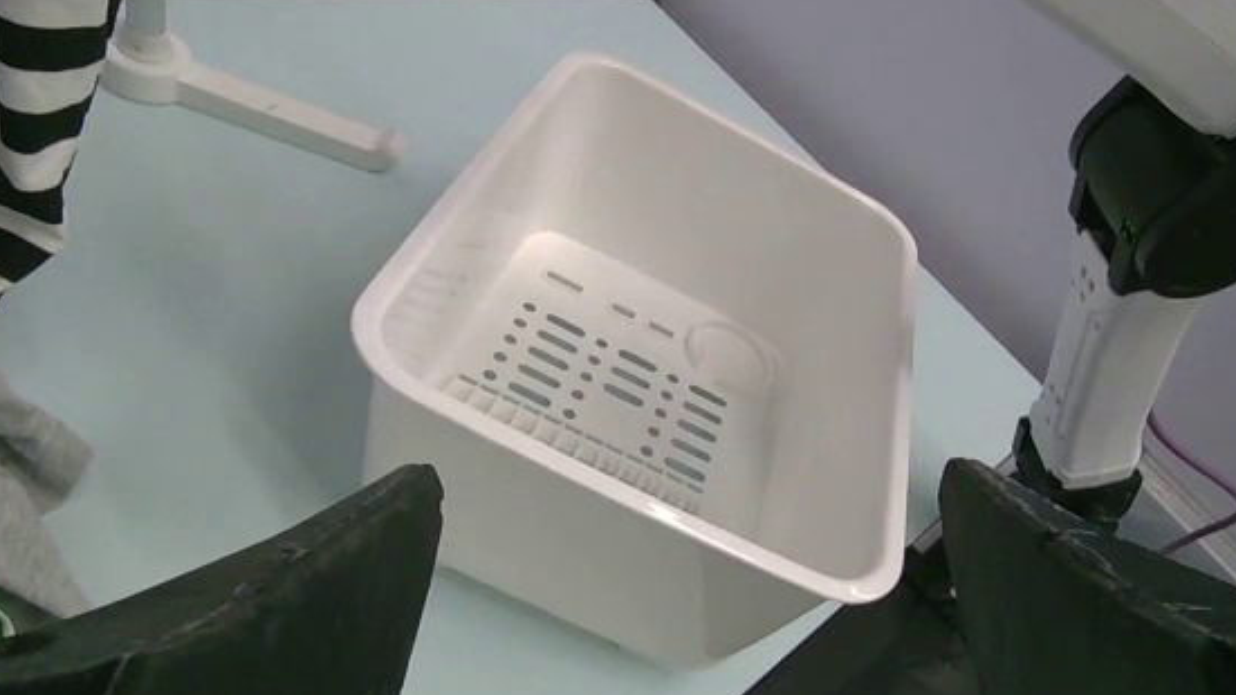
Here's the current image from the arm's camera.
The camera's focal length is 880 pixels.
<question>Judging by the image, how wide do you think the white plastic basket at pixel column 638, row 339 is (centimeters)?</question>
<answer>Maybe 27 centimeters.</answer>
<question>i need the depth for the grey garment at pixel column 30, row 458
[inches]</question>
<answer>16 inches or so.</answer>
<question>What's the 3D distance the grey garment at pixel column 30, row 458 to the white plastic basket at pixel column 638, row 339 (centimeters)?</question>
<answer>Looks like 37 centimeters.</answer>
